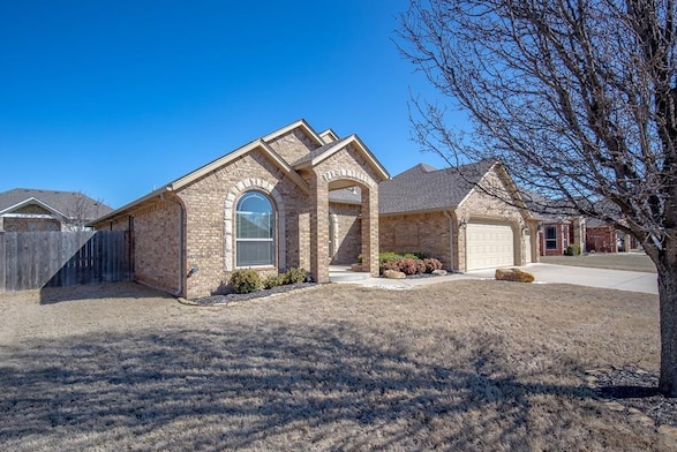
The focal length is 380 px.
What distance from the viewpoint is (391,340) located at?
654 centimetres

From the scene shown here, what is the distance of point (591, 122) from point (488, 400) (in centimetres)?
315

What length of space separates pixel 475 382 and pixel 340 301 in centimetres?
516

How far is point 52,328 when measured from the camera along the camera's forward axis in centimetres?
796

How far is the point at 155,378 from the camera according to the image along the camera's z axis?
4.95m

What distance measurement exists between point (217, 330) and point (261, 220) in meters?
5.03

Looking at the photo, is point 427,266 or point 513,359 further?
point 427,266

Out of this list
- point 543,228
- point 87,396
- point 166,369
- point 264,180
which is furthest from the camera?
point 543,228

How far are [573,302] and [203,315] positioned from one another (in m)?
9.27

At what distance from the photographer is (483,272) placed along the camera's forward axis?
1718 centimetres

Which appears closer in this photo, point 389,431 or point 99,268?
point 389,431

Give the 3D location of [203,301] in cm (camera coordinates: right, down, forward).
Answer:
(-350, 196, 1009)

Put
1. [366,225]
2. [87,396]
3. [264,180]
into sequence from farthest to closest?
[366,225] → [264,180] → [87,396]

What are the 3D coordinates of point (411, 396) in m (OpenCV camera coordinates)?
(0.83, 1.94, 4.39)

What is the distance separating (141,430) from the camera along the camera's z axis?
365 centimetres

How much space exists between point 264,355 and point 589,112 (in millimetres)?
5159

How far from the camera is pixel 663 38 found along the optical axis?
3262 mm

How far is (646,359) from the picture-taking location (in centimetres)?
560

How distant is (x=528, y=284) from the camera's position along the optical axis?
13102 millimetres

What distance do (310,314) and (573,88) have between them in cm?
649

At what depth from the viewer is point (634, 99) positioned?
336cm

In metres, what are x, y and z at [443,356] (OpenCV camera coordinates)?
(1.58, 1.96, 5.75)
